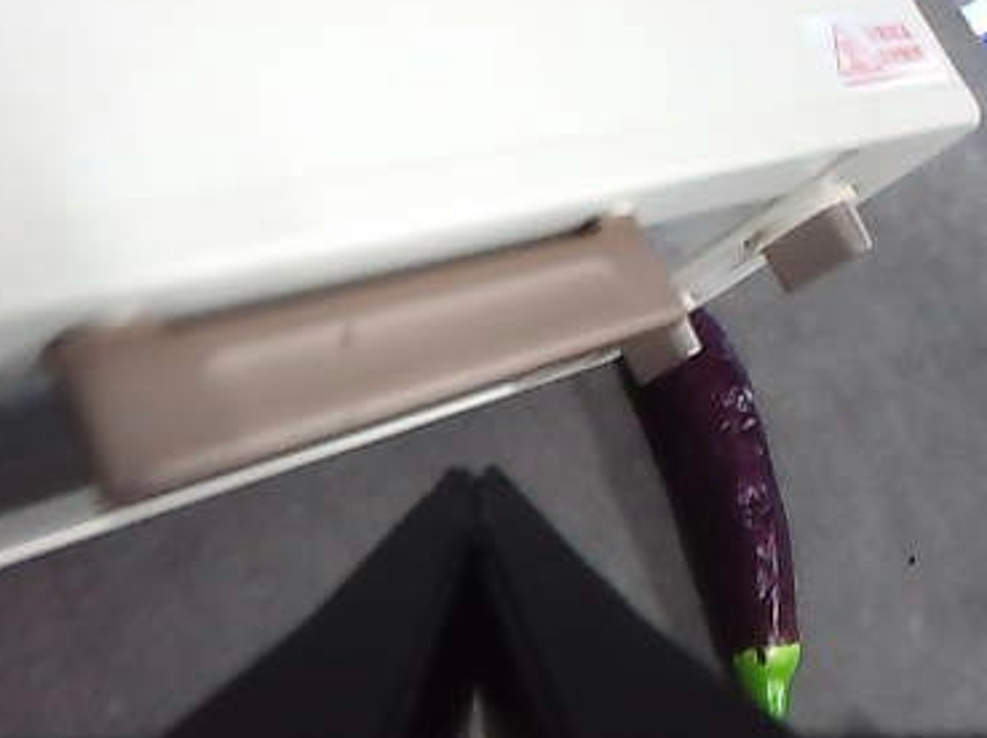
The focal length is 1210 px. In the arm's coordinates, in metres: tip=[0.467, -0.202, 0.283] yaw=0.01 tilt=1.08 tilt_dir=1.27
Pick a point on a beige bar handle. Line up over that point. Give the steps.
Beige bar handle: at (359, 351)
Where the gripper would land: (264, 706)
Offset right in the image ≈ 0.015 m
Offset up in the image ≈ 0.066 m
Image right, in the arm's axes = (cos(yaw), sin(yaw)) = (cos(0.01), sin(0.01)) = (1.000, 0.010)
Image up, in the arm's axes = (-sin(yaw), cos(yaw)) = (-0.010, 1.000)
Move = offset right · image right + offset up · image up = 0.015 · (1.000, 0.010) + 0.066 · (-0.010, 1.000) = (0.014, 0.066) m
New position = tip + move = (0.467, -0.202) + (0.014, 0.066) = (0.481, -0.136) m
Distance to move = √(0.014² + 0.066²) = 0.067 m
Lined up before moving (within 0.02 m)? 0.067 ≥ 0.02, so no
